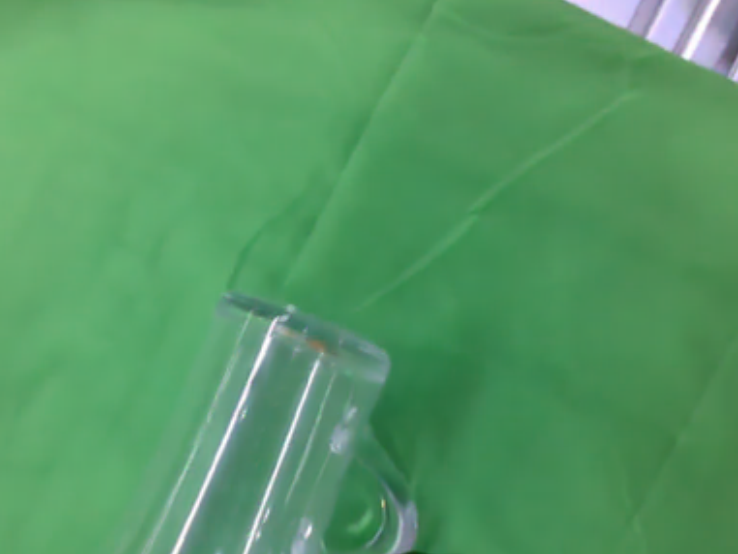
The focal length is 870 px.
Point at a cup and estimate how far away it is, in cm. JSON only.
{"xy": [274, 510], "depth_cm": 38.0}
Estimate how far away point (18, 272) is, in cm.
38.3
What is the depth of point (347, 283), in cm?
37.8
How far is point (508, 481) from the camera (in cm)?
37.7
